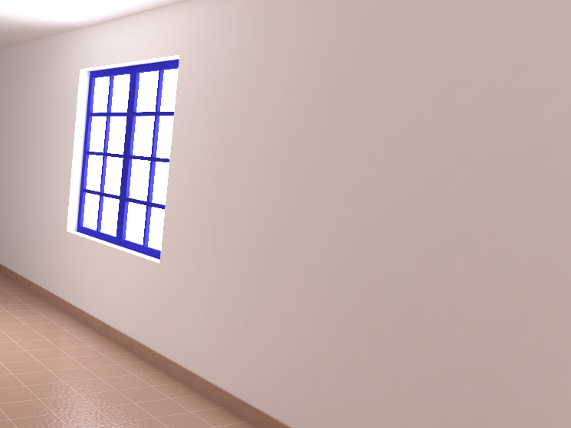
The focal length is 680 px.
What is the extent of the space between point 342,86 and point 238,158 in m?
0.90

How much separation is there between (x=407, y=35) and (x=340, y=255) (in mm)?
1061

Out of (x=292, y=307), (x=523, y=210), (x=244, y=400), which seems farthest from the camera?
(x=244, y=400)

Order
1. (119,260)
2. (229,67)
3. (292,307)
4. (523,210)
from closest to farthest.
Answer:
1. (523,210)
2. (292,307)
3. (229,67)
4. (119,260)

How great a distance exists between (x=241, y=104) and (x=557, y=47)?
6.39 feet

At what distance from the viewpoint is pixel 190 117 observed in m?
4.47

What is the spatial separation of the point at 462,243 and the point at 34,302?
459cm

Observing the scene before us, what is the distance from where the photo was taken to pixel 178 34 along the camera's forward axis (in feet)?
15.2

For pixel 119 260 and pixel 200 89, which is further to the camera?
pixel 119 260

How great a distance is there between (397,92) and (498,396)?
1373 mm

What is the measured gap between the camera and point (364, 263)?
320cm

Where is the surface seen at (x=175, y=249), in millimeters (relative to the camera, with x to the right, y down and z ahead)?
(-735, 242, 4528)

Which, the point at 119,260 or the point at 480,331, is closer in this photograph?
the point at 480,331

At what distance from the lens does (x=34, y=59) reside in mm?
6861

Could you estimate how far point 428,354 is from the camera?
289 centimetres

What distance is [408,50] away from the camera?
307 cm

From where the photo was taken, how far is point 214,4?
169 inches

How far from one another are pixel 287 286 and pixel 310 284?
0.18 metres

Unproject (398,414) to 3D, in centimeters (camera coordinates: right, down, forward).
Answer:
(50, 89, 299)

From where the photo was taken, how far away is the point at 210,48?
4319mm

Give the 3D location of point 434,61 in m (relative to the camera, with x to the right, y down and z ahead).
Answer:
(0.63, -0.65, 2.95)

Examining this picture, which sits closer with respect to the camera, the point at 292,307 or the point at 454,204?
the point at 454,204

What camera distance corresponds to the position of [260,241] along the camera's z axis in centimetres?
382
